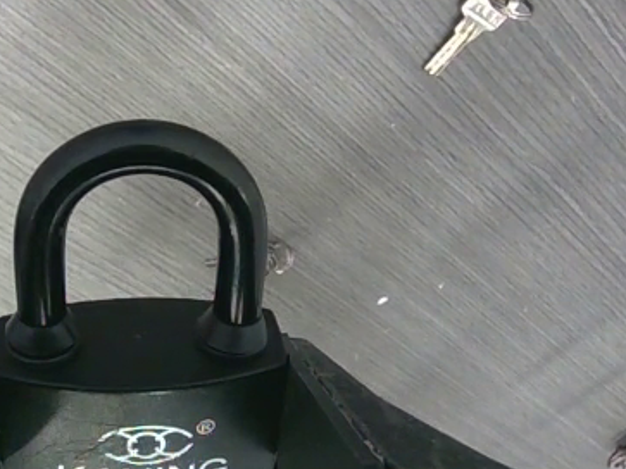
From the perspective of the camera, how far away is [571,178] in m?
0.370

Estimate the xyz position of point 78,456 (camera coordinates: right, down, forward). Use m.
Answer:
(-0.039, 0.037, 0.119)

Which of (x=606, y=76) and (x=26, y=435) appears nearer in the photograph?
(x=26, y=435)

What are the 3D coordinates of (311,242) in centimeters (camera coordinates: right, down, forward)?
(-0.2, 0.4, 34.5)

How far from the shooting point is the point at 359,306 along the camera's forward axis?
0.378m

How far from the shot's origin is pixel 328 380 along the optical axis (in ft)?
0.385

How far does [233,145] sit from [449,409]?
0.227m

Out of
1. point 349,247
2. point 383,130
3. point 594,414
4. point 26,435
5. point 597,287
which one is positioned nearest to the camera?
point 26,435

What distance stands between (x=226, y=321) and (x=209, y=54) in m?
0.172

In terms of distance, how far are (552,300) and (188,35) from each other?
0.804 ft

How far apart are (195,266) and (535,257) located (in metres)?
0.170

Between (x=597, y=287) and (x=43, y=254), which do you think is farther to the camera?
(x=597, y=287)

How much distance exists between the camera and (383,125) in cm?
32.1

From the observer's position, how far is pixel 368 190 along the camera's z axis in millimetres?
338

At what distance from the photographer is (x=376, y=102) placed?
31.4 centimetres

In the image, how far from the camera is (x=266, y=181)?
318mm

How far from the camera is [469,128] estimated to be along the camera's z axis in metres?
0.336

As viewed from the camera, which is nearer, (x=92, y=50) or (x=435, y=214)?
(x=92, y=50)

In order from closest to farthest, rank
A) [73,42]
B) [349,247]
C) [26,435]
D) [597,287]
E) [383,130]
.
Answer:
[26,435] → [73,42] → [383,130] → [349,247] → [597,287]

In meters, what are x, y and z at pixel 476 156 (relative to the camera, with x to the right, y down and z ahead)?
(0.068, -0.034, 0.346)

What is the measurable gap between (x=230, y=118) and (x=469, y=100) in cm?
10.0

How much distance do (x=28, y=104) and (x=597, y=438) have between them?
16.17 inches

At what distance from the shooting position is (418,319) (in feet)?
1.298
